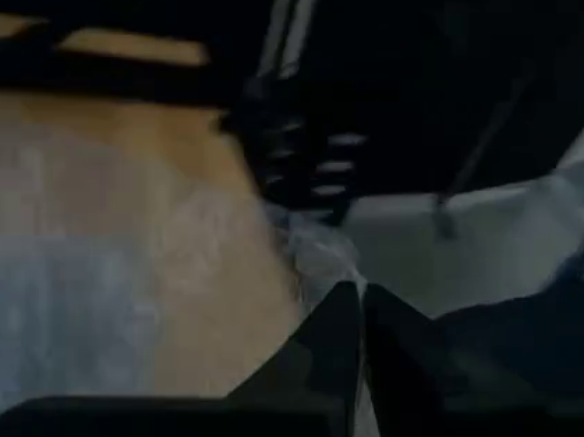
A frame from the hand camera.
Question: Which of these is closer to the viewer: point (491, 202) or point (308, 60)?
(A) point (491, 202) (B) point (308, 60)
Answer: B

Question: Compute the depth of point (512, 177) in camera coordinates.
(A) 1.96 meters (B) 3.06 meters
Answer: A

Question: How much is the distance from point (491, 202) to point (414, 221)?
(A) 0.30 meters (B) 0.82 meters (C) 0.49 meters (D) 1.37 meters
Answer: C

